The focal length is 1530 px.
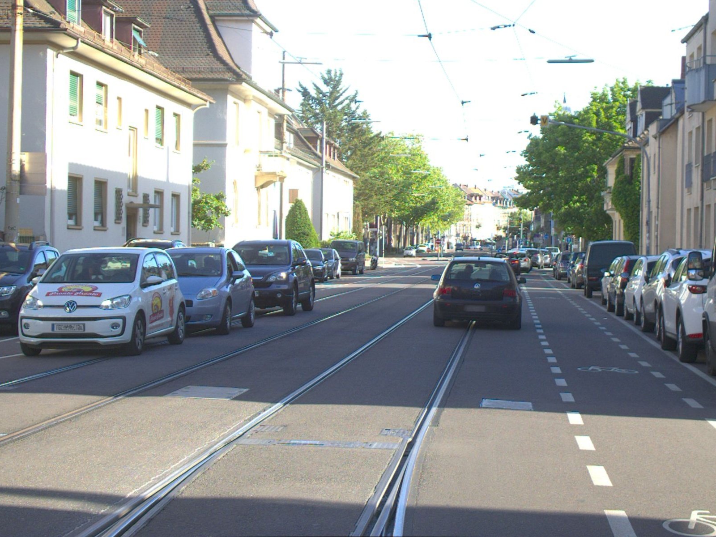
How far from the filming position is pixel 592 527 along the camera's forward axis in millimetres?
8733

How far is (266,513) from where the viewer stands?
8.84 meters

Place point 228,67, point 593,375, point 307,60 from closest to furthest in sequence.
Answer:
point 593,375, point 307,60, point 228,67

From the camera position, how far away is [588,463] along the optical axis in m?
11.3

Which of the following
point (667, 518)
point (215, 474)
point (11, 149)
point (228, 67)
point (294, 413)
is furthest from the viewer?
point (228, 67)

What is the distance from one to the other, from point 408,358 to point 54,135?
832 inches

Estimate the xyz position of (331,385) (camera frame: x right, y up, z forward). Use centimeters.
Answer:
(-30, -130, 1709)

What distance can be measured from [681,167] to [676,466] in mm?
54096

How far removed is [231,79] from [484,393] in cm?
4960

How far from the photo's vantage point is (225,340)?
23899mm

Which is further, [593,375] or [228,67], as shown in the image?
[228,67]

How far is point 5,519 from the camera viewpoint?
829cm

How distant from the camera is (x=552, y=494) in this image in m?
9.79

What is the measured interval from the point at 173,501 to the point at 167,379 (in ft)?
25.8

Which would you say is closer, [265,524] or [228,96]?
[265,524]

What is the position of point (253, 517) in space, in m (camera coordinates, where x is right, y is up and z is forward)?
(-0.59, -1.39, 8.64)

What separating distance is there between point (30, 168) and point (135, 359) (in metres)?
17.7

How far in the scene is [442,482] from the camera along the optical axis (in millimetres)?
10135

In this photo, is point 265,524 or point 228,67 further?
point 228,67

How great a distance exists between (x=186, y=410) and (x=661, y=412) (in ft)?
15.5

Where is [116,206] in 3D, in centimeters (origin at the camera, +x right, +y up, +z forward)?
(-724, 183, 4582)

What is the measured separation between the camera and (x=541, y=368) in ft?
65.9

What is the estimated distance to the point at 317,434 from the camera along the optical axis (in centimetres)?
1255
